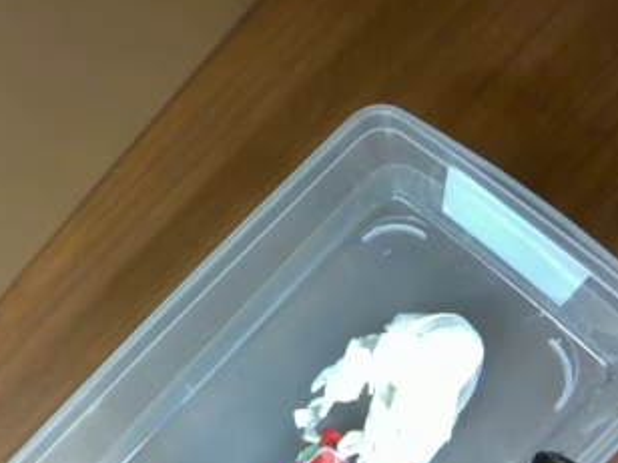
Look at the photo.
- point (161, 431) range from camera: 41.5 centimetres
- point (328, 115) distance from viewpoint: 46.8 centimetres
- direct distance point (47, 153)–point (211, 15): 15.9 centimetres
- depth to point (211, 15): 47.8 centimetres
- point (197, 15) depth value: 46.6 centimetres
